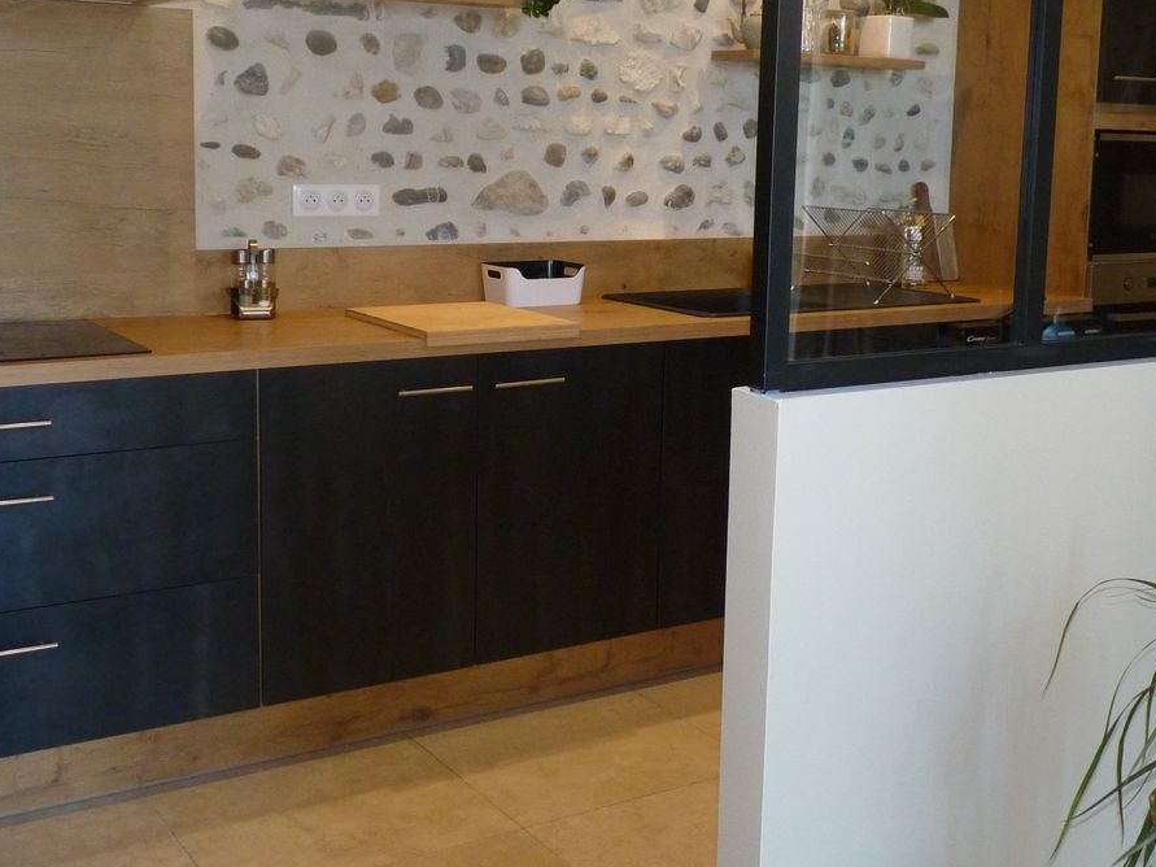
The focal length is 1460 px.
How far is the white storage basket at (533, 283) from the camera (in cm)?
388.7
